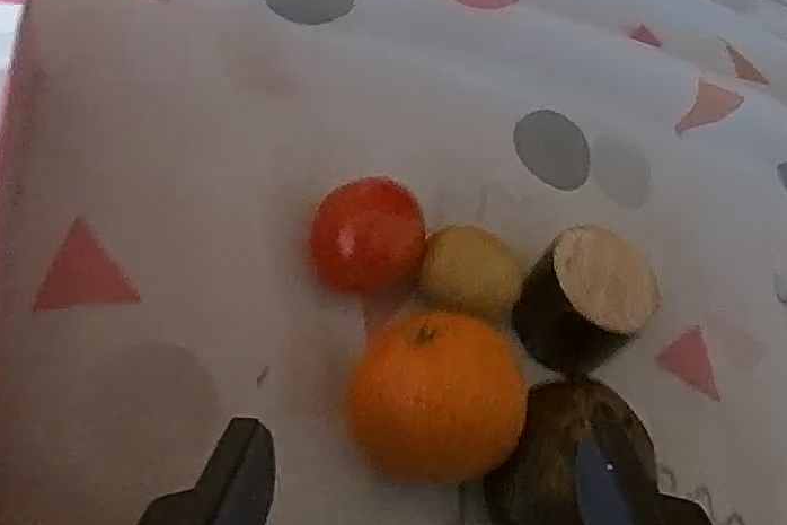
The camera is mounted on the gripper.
Would you mind estimating how wide the red tomato at x=368, y=234 is? Use m. 0.029 meters
What is the depth value of the red tomato at x=368, y=234? Use m. 0.164 meters
Please report the distance between the lens and the small tan fruit at x=471, y=270. Use m. 0.173 meters
